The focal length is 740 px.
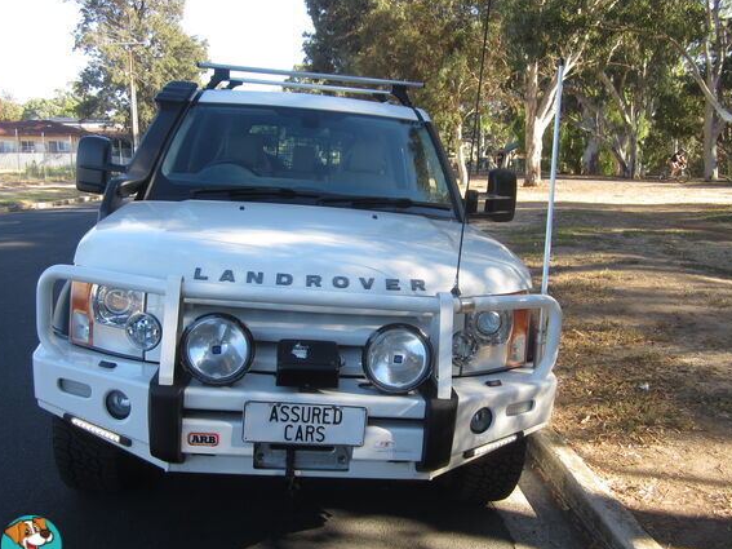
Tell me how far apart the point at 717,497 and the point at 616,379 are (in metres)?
1.71

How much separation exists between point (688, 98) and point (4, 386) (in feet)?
148

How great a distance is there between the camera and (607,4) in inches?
777

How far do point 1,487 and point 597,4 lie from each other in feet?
62.5

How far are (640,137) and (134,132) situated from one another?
29.6 m

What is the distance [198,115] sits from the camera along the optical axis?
4403 millimetres

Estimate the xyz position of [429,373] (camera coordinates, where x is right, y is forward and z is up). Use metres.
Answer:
(0.24, 2.83, -0.38)

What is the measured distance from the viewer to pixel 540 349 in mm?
3286

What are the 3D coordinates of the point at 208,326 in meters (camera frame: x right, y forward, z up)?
(-0.58, 2.71, -0.19)

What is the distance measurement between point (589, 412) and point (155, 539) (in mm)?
2854

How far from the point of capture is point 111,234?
125 inches

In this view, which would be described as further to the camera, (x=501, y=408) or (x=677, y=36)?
(x=677, y=36)

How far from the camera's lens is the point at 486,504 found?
3.66 m

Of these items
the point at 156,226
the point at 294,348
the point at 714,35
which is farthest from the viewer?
the point at 714,35

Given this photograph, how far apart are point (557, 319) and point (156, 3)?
61.7m

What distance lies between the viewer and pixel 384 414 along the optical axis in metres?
2.75

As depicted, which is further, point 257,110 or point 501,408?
point 257,110

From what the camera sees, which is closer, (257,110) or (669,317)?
(257,110)

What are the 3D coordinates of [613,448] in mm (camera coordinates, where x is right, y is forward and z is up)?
(1420, 4229, -999)

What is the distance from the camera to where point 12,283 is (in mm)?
8780

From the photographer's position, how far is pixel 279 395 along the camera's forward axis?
106 inches

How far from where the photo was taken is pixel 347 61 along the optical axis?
40.1m

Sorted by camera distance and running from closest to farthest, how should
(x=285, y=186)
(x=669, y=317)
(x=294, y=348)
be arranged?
(x=294, y=348) < (x=285, y=186) < (x=669, y=317)
